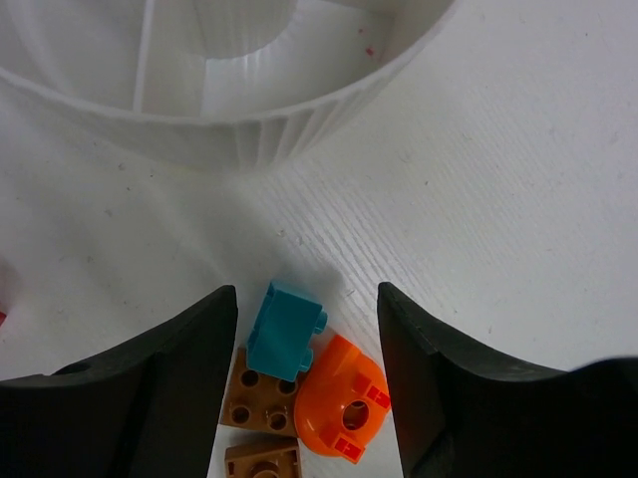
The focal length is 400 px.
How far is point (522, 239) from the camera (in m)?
0.199
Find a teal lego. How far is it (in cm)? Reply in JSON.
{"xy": [291, 316], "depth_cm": 14.9}
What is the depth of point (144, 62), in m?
0.162
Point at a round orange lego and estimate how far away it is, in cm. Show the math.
Position in the image: (342, 405)
Endpoints: (312, 449), (371, 359)
Size in pixels = sqrt((371 - 312)^2 + (449 - 359)^2) = 108 px
Real size: about 4.5 cm
Depth = focal length * real size / size in pixels = 400 * 4.5 / 108 = 16.7 cm
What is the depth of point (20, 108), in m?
0.157
